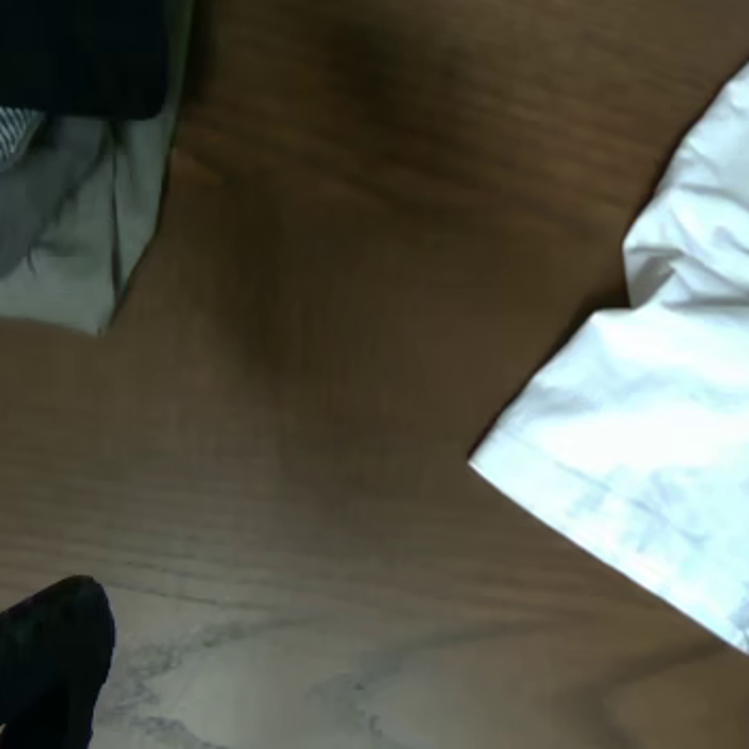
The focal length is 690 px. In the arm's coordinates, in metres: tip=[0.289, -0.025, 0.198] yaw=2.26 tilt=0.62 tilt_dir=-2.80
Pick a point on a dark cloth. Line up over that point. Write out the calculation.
Dark cloth: at (54, 49)
Going straight down, the gripper lands at: (319, 501)
Gap right in the image ≈ -0.091 m
Gap up in the image ≈ 0.143 m
Image right, in the arm's axes = (cos(yaw), sin(yaw)) = (cos(2.26), sin(2.26)) = (-0.636, 0.772)
Image up, in the arm's axes = (-sin(yaw), cos(yaw)) = (-0.772, -0.636)
Move = gap right × image right + gap up × image up = -0.091 × (-0.636, 0.772) + 0.143 × (-0.772, -0.636) = (-0.053, -0.161) m
New position = tip + move = (0.289, -0.025) + (-0.053, -0.161) = (0.236, -0.186) m
Length of the move = √((-0.053)² + (-0.161)²) = 0.169 m
Already lined up (within 0.02 m)? 0.169 ≥ 0.02, so no
